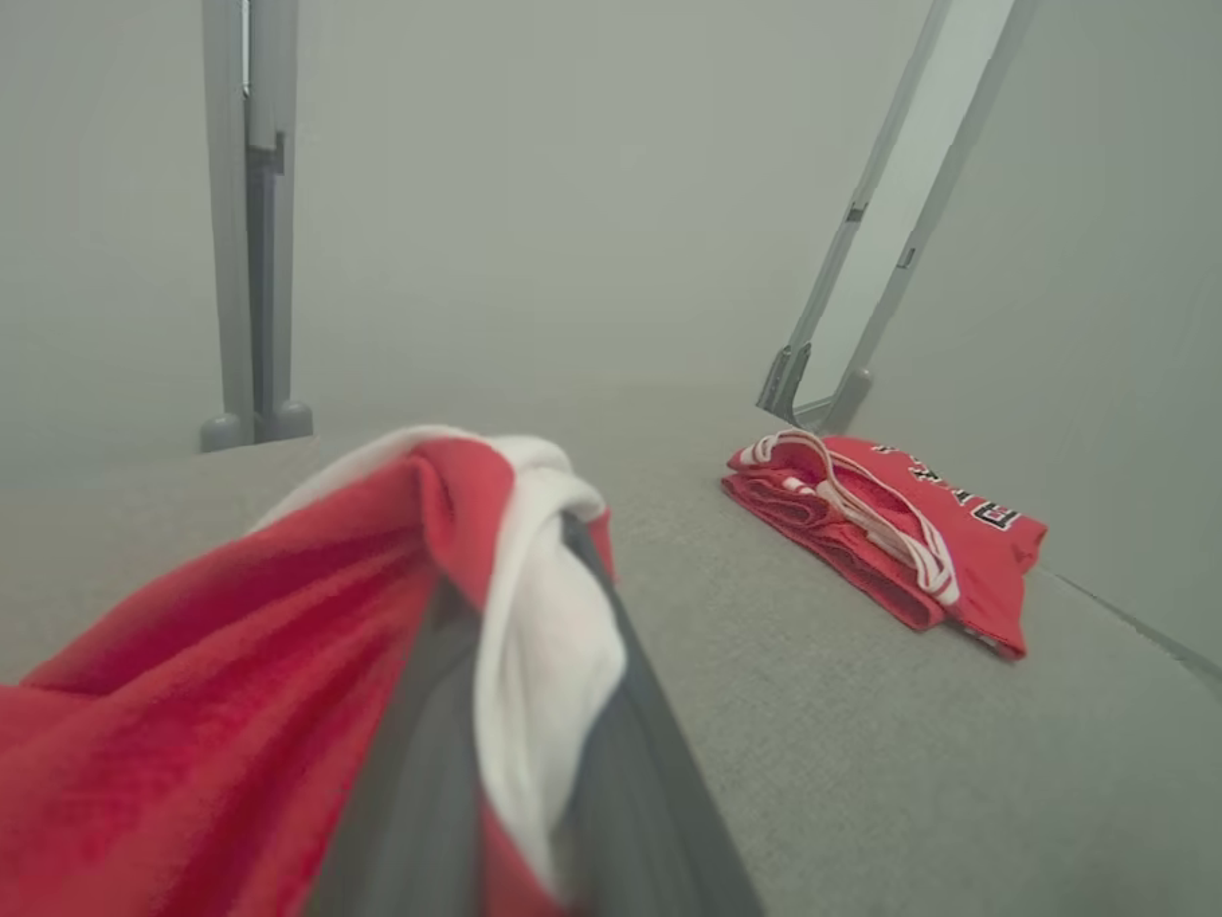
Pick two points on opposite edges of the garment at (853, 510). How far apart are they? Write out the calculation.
Actual size ≈ 19.1 cm
Edges: (739, 452), (1022, 597)
Size in pixels = √((1022 - 739)² + (597 - 452)²) = 318 px
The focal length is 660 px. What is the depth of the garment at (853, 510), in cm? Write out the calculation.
Depth = focal length × actual size / size in pixels = 660 × 19.1 / 318 = 39.6 cm
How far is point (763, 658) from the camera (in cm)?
32.1
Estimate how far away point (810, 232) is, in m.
1.10
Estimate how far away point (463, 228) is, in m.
0.72
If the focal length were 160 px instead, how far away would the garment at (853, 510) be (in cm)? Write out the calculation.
Depth = focal length × actual size / size in pixels = 160 × 19.1 / 318 = 9.6 cm
